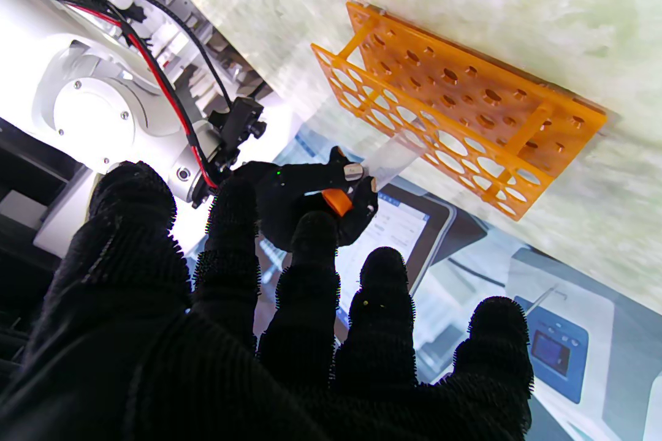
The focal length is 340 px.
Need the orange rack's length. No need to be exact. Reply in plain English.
20 centimeters end to end.
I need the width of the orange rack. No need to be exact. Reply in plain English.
About 8 centimeters across.
